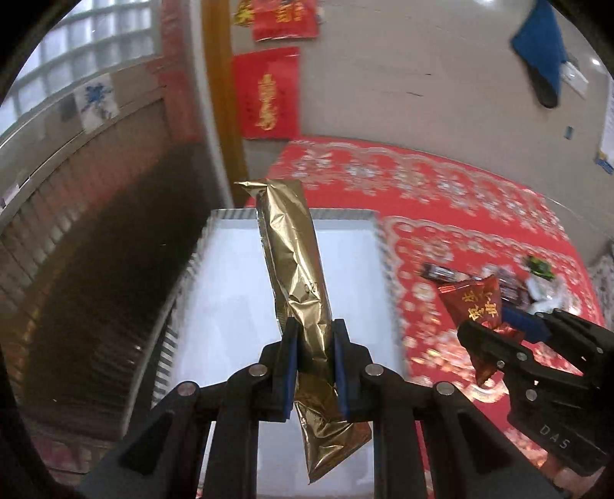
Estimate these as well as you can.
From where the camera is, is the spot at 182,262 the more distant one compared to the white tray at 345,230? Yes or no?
Yes
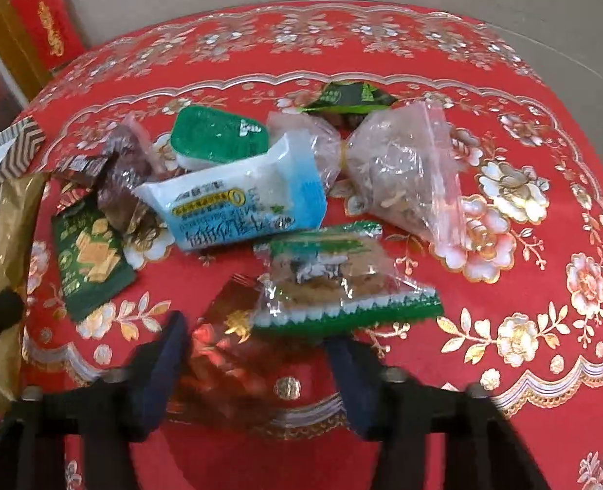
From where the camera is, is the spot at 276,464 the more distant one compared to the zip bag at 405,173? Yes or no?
No
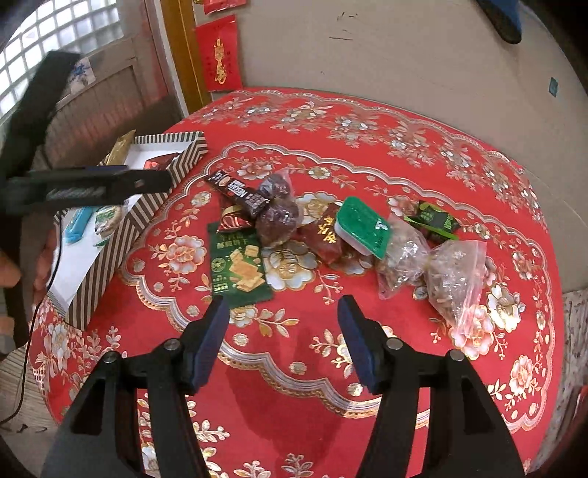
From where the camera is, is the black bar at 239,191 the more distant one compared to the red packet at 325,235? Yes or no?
Yes
